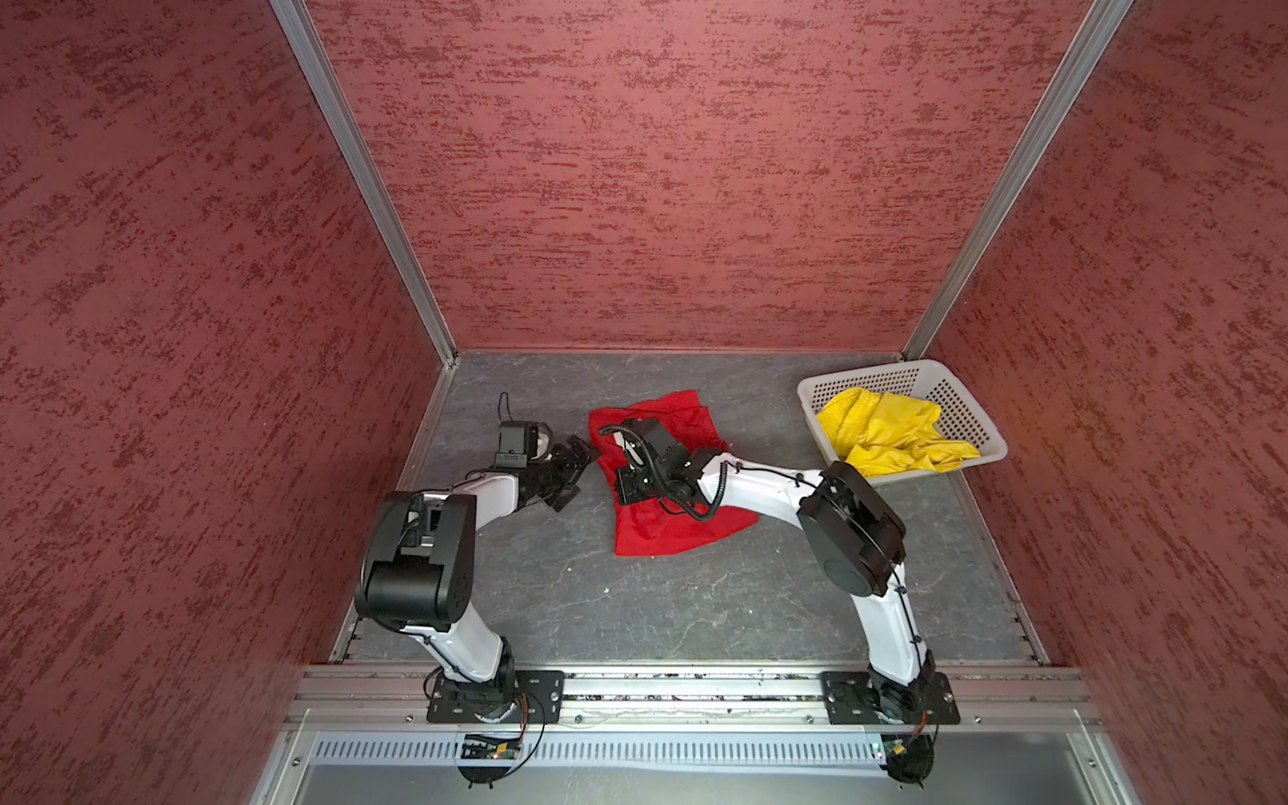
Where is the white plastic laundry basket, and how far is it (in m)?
(960, 415), 1.038 m
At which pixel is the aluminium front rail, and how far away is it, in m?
(1034, 700), 0.769 m
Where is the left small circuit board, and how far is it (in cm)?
(475, 746), 73.5 cm
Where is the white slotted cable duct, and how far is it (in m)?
(335, 749), 0.712 m
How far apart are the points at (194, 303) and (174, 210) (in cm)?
10.7
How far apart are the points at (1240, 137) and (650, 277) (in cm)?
88.0
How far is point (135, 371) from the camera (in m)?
0.52
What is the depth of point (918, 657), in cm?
63.8
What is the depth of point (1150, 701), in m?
0.67
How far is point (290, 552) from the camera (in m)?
0.74
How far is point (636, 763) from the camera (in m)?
0.71
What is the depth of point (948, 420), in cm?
106.3
